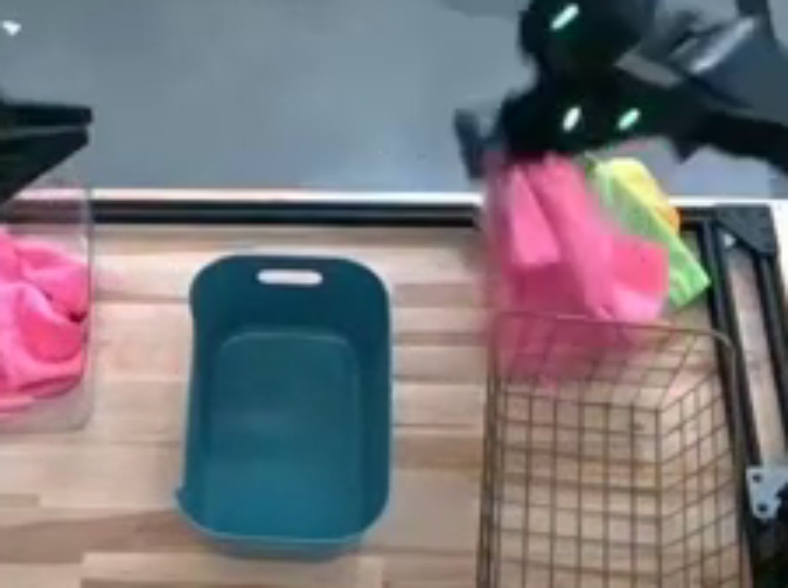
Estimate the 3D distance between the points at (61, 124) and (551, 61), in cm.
35.9
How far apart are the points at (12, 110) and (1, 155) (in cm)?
5.7
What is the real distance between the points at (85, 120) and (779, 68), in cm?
45.2
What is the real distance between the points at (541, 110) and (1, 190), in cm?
40.9
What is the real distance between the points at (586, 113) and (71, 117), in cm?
36.7
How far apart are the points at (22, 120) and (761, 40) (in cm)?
48.7
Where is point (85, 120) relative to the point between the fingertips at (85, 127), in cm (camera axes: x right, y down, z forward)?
-0.3, -0.9, 1.6
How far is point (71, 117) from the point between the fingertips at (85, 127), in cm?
2.1
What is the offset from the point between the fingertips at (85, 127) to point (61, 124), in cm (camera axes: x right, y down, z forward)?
-2.0, -0.6, 1.7
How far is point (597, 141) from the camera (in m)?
0.815
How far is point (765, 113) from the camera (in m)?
0.684
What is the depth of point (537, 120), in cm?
85.3
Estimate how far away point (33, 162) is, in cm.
73.0
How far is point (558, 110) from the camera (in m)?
0.833
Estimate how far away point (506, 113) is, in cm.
83.4
